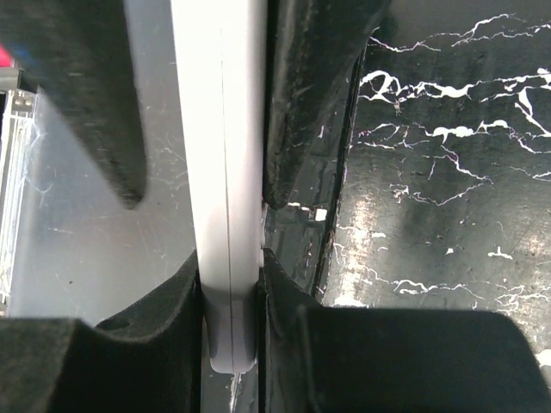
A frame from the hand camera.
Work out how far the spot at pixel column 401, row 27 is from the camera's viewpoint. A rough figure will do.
33 centimetres or so.
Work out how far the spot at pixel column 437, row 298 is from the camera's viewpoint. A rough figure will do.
32 centimetres or so.
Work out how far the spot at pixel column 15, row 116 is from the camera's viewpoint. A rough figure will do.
60 centimetres or so.
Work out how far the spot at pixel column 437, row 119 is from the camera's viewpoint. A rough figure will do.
32 centimetres or so.
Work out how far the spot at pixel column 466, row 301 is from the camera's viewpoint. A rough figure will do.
31 centimetres or so.
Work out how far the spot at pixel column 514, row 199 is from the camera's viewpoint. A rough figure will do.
29 centimetres or so.
